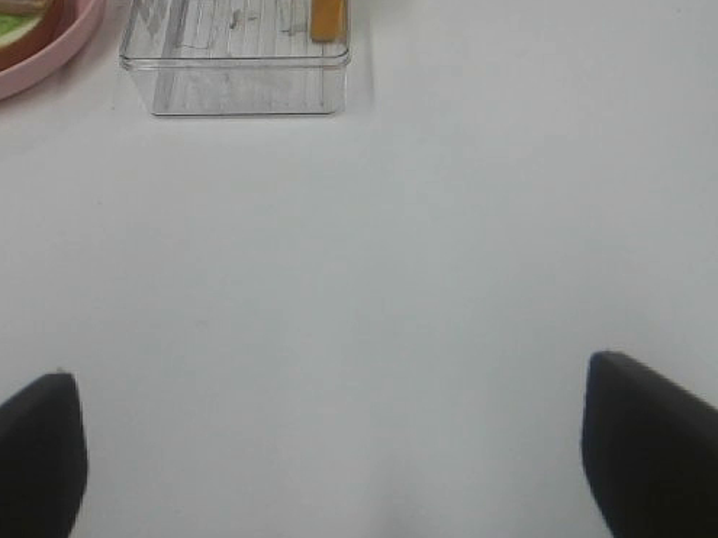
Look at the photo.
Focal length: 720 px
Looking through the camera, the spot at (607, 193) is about 417 millimetres away.
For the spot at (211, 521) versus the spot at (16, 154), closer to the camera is the spot at (211, 521).
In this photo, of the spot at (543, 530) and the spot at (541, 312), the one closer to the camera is the spot at (543, 530).
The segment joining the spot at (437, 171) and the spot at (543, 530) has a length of 198 millimetres.
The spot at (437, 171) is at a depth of 423 millimetres.
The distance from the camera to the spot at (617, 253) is 396 millimetres.
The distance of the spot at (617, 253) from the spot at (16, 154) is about 348 millimetres.
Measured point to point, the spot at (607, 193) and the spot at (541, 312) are 90 millimetres apart.
